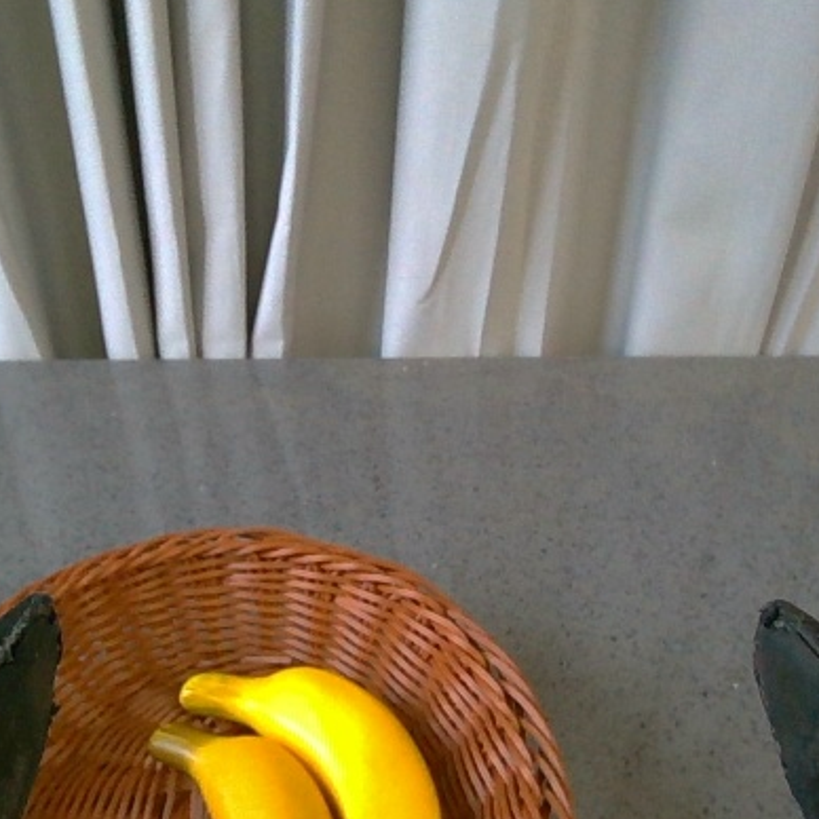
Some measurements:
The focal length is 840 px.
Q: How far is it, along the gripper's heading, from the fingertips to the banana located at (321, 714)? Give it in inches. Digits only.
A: 5.6
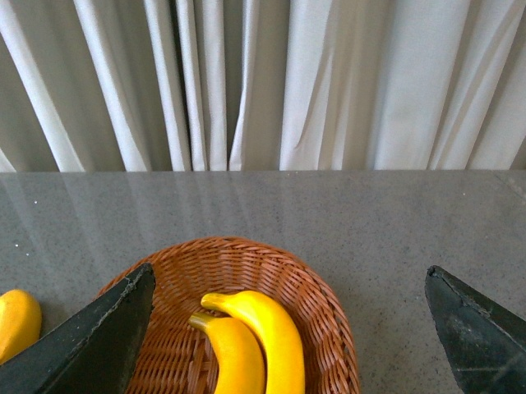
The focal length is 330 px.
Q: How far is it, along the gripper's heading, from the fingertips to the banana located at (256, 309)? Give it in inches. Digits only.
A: 5.6
